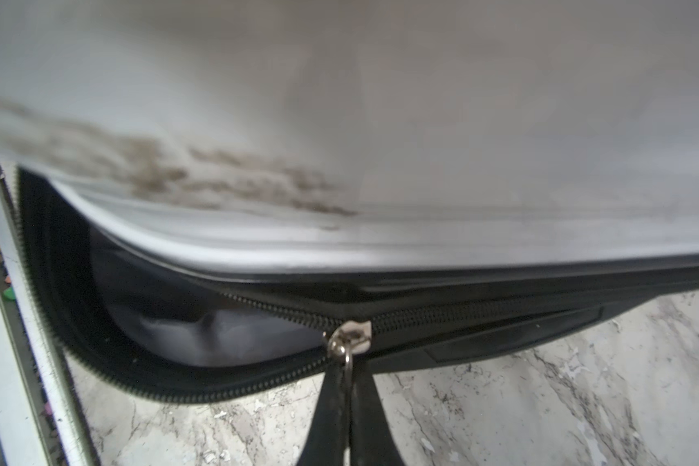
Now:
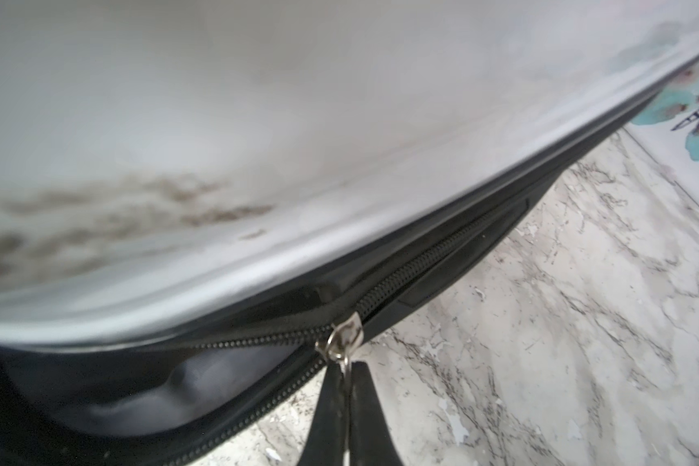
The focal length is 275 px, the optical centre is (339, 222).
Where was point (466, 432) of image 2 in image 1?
[603, 458]
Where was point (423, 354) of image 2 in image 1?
[563, 375]
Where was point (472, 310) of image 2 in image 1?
[609, 340]
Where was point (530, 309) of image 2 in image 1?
[667, 347]
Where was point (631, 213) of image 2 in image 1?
out of view
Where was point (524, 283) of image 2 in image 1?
[660, 320]
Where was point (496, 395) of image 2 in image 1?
[632, 428]
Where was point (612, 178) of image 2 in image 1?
out of view
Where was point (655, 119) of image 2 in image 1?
out of view
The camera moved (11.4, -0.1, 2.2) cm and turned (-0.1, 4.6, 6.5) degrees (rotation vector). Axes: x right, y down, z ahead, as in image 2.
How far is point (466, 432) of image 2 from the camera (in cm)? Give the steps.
Match in image 1: (603, 458)
Lens distortion: small, but non-square pixels can throw off triangulation
Depth ≈ 21.5 cm
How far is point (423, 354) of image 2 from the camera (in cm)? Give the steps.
Match in image 1: (563, 375)
Lens distortion: small, but non-square pixels can throw off triangulation
Depth ≈ 22.6 cm
